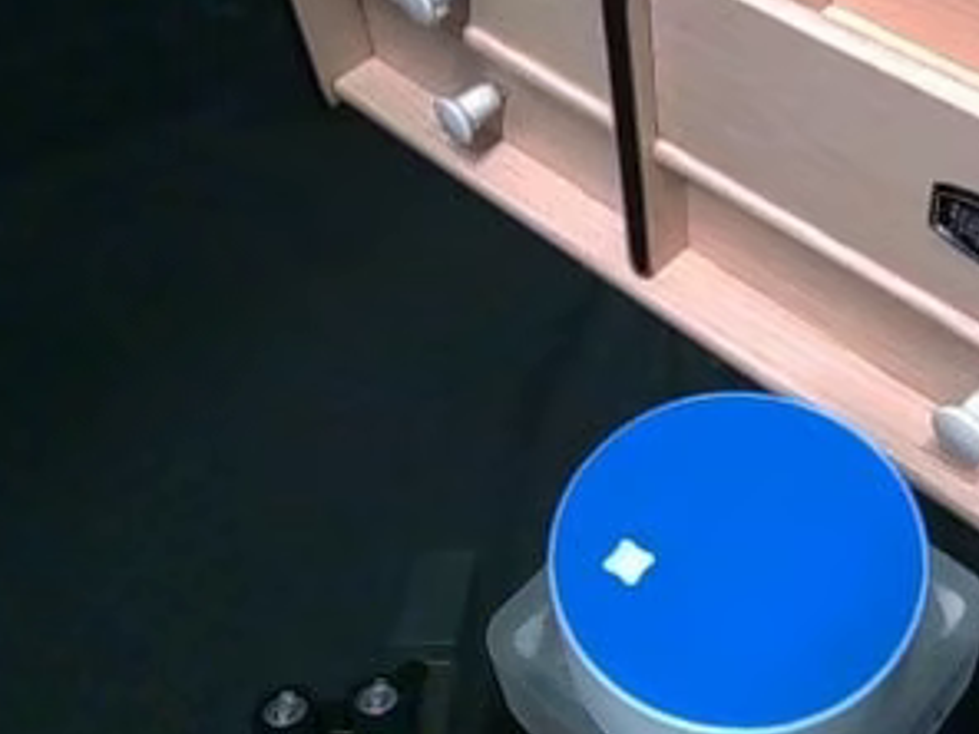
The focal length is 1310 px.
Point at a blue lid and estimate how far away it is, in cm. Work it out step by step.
Location: (735, 543)
Opposite edges: (550, 562), (927, 562)
Size in pixels = 927 - 550 = 377 px
Physical size: about 5.3 cm
Distance = focal length * physical size / size in pixels = 1310 * 5.3 / 377 = 18.4 cm
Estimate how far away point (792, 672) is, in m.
0.17
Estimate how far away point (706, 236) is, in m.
0.28
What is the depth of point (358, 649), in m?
0.23
